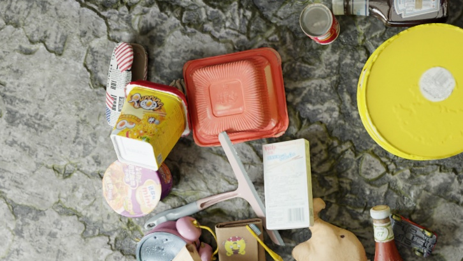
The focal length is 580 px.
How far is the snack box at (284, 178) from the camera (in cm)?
105.2
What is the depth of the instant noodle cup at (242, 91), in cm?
104.9
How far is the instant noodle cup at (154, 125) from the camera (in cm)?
101.9
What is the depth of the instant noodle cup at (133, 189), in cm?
109.0
